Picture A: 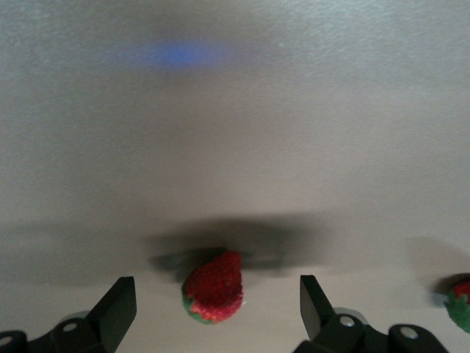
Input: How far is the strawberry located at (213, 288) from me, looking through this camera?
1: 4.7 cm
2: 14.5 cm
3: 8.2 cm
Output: 2
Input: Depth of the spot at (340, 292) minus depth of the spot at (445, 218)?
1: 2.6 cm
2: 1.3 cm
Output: 1
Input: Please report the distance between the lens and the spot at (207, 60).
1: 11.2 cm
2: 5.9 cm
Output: 1
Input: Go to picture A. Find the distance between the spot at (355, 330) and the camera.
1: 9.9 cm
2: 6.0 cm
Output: 1
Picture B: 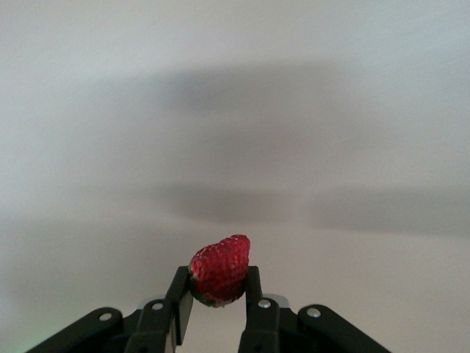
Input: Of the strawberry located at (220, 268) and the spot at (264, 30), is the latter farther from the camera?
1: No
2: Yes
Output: 2
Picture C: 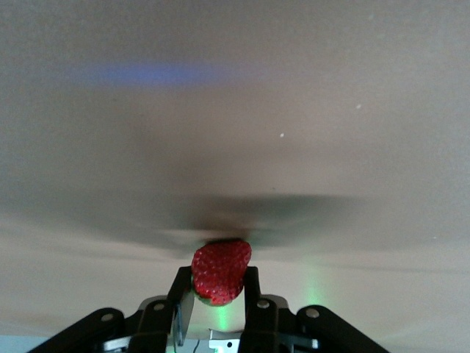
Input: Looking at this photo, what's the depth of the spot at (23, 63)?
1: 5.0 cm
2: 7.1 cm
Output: 2
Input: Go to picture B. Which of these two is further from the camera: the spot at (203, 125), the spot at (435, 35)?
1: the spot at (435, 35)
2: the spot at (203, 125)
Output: 2
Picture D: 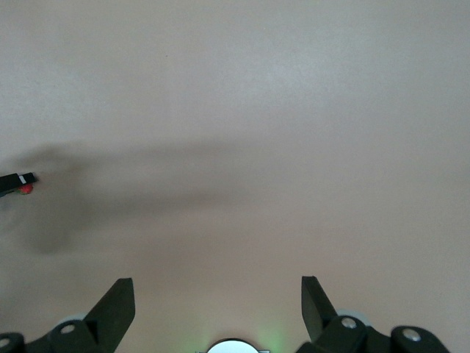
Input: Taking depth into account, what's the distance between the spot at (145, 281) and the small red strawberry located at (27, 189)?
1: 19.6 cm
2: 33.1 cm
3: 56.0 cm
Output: 2
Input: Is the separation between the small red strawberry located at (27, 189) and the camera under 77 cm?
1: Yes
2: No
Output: 1
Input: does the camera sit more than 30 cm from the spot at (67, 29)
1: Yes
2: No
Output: 1
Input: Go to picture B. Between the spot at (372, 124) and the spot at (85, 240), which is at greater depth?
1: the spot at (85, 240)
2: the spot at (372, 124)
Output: 1
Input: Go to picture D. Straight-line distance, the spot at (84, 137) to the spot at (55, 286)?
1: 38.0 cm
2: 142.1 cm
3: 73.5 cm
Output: 1
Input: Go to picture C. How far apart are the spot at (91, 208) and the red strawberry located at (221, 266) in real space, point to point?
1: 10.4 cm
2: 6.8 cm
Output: 2
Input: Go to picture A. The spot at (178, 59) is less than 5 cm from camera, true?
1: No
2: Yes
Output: 1
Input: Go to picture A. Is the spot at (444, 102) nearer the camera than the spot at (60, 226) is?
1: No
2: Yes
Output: 2
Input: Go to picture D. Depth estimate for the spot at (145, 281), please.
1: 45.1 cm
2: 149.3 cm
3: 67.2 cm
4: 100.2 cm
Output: 3
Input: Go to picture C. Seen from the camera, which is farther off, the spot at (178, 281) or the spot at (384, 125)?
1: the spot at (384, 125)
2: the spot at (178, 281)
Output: 2
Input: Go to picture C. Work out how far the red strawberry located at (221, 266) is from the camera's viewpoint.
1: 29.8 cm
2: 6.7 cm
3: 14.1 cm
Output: 3
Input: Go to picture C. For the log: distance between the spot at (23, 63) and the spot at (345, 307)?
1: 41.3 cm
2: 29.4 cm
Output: 2
